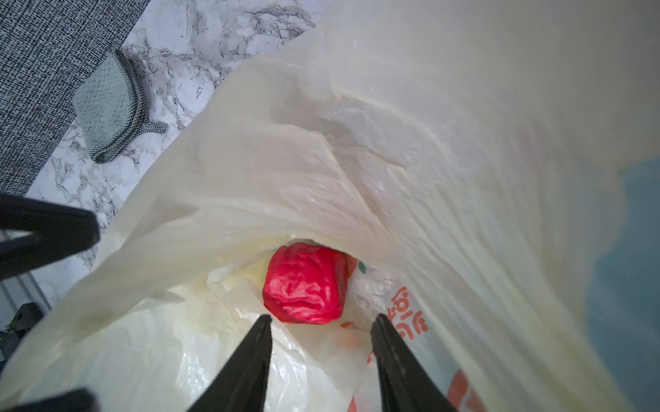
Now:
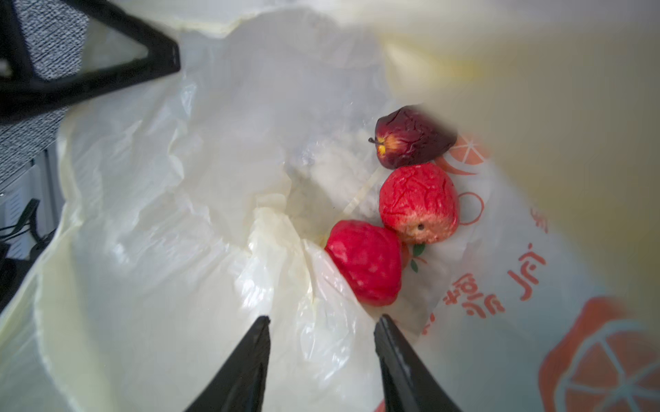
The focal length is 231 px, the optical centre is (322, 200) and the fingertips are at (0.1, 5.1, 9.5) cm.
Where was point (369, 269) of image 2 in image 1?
[309, 300]
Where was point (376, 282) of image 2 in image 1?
[316, 310]
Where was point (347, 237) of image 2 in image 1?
[283, 272]
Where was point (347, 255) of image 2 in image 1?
[286, 291]
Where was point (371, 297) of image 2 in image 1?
[314, 323]
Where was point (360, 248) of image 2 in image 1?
[297, 281]
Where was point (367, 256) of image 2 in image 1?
[306, 287]
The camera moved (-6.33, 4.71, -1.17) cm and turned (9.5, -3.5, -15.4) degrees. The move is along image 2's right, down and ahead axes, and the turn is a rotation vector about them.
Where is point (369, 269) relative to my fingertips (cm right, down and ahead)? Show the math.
Same point in image 1: (309, 300)
Lens distortion: small
With the camera's turn undone = (309, 300) rotated by (-9.5, 3.5, 15.4) degrees = (289, 342)
Shift in x = 289 - 369 = -80 px
Pixels from centre = 289 - 322 = -33 px
Depth = (focal length · move right - pixels from centre · move ahead) / shift = (231 · (-6.33) - (-33) · (-1.17)) / (-80) = (-1462.23 - 38.61) / (-80) = -1500.84 / (-80) = 18.8 cm
Right of the camera ≈ 3.8 cm
Down from the camera ≈ 5.2 cm
Offset = (right, down, depth) - fingertips = (3.8, 5.2, 18.8) - (0.1, 5.1, 9.5) = (3.7, 0.1, 9.3) cm
Is that point where the fingertips would close? no
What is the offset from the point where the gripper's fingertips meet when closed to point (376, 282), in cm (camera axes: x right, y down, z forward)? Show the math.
Same point in image 1: (316, 310)
Lens distortion: small
With the camera's turn undone = (316, 310) rotated by (-9.5, 3.5, 15.4) degrees = (293, 356)
Shift in x = 293 - 376 = -83 px
Pixels from centre = 293 - 322 = -29 px
Depth = (focal length · move right - pixels from centre · move ahead) / shift = (231 · (-6.33) - (-29) · (-1.17)) / (-83) = (-1462.23 - 33.93) / (-83) = -1496.16 / (-83) = 18.0 cm
Right of the camera ≈ 4.3 cm
Down from the camera ≈ 5.9 cm
Offset = (right, down, depth) - fingertips = (4.3, 5.9, 18.0) - (0.1, 5.1, 9.5) = (4.2, 0.8, 8.5) cm
Is that point where the fingertips would close? no
